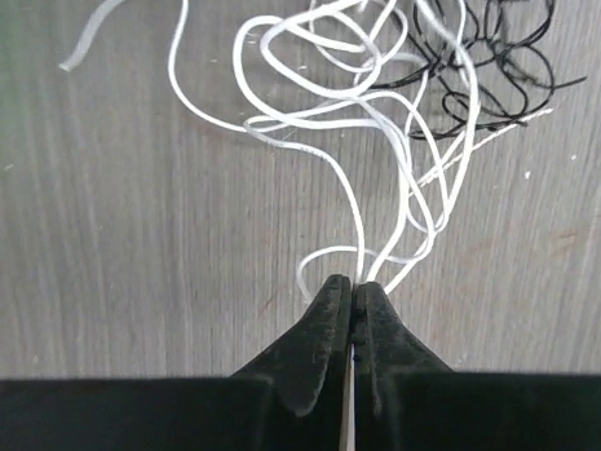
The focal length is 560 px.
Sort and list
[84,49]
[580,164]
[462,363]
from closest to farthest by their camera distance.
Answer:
[84,49] → [580,164] → [462,363]

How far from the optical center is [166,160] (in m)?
0.24

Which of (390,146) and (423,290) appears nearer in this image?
(390,146)

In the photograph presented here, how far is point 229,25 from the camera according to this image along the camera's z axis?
0.23 m

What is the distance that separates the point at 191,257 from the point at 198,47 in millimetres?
92

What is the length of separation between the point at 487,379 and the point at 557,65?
236 mm

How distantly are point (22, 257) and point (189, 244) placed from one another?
0.07m

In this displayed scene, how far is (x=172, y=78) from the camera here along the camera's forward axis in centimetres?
23.2

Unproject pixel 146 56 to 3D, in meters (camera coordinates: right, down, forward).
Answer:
(-0.061, -0.068, 0.229)

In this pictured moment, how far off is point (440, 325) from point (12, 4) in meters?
0.23

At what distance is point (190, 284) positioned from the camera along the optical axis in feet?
0.86

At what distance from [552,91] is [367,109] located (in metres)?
0.08

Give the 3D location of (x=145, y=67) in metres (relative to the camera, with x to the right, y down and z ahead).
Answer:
(-0.061, -0.063, 0.230)

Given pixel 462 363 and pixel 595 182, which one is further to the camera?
pixel 462 363

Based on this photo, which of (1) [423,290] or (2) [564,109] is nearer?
(2) [564,109]

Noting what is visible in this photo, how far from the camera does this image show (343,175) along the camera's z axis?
9.75 inches

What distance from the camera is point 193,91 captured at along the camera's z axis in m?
0.23

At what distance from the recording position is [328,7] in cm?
22.4

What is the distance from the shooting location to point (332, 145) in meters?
0.24

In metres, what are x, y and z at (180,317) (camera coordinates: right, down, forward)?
(-0.055, 0.043, 0.270)

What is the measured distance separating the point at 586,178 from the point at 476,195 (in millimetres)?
54

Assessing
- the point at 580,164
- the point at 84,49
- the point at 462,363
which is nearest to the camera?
the point at 84,49

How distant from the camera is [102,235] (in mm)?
255
